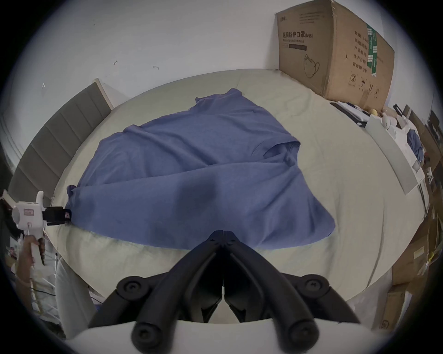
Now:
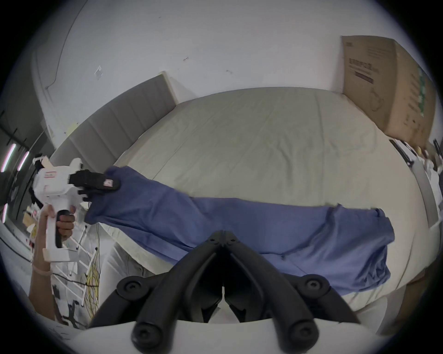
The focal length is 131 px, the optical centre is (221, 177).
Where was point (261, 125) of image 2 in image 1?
[164, 114]
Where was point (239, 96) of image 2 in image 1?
[163, 90]
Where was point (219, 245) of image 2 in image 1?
on the gripper
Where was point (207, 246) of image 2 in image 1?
on the gripper
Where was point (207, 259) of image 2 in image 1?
on the gripper
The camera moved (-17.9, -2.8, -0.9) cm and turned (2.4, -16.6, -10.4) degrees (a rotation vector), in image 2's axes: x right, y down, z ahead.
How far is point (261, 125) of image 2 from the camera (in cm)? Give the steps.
Same point in image 1: (164, 114)
Lens distortion: too large to triangulate
Depth by eye ≈ 44.1 cm
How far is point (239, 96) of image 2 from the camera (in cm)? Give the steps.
Same point in image 1: (163, 90)
Lens distortion: too large to triangulate
Depth by eye ≈ 74.6 cm
